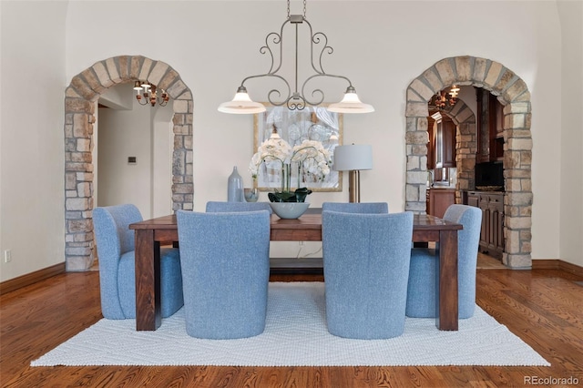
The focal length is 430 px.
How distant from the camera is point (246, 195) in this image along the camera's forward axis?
428 centimetres

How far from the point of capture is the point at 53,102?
476cm

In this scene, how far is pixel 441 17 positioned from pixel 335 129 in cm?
180

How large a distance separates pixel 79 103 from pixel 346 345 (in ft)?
13.9

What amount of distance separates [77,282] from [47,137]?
1.63 m

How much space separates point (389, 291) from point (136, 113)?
6.26 m

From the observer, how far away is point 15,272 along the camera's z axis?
412 centimetres

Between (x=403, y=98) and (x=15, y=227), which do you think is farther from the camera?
(x=403, y=98)

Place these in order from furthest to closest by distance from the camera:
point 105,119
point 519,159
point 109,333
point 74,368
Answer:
1. point 105,119
2. point 519,159
3. point 109,333
4. point 74,368

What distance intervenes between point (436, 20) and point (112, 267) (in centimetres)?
439

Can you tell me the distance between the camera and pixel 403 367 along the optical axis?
7.21 ft

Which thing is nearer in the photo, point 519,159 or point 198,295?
point 198,295

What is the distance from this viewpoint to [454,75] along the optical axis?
494 centimetres

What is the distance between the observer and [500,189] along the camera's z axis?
6199mm

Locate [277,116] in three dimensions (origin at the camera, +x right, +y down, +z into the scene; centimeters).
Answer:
(-17, -91, 502)

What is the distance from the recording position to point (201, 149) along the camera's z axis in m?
5.03

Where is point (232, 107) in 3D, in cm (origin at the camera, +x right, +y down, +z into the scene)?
(-47, -70, 344)

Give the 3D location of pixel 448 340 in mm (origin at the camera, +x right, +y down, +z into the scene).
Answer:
(944, 878, 2576)

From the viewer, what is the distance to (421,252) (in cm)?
308

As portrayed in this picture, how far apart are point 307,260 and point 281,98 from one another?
191 centimetres

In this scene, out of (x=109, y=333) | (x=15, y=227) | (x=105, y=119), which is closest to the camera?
(x=109, y=333)

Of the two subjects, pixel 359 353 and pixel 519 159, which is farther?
pixel 519 159

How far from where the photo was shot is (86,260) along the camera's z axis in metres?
5.03
